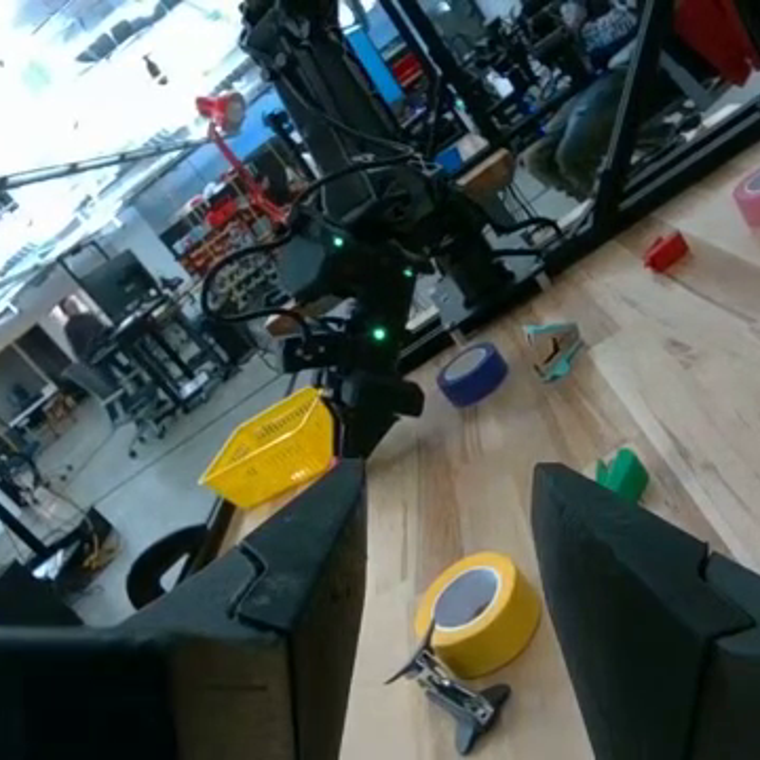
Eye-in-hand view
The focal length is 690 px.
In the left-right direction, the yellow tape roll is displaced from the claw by three centimetres right.
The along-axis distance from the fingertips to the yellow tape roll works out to twenty centimetres.
